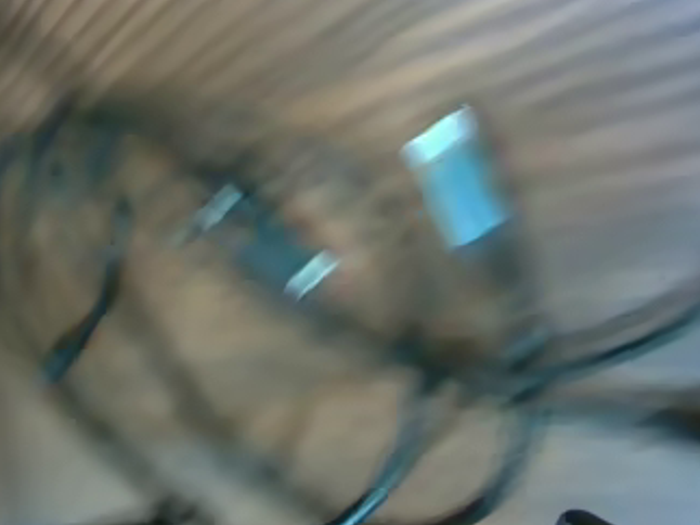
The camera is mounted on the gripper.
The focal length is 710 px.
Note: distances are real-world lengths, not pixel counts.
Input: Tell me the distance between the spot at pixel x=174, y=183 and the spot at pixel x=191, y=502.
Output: 14.2 cm.
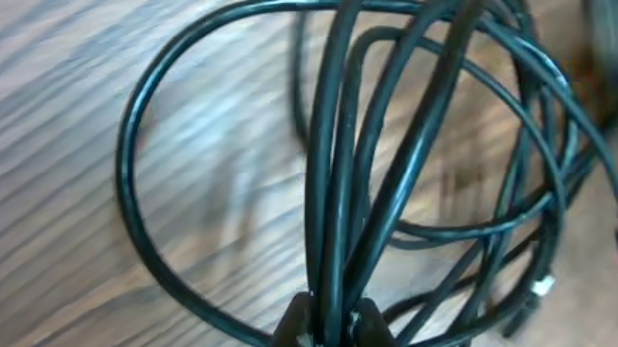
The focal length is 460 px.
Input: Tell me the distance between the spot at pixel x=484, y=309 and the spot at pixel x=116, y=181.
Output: 16.8 cm.
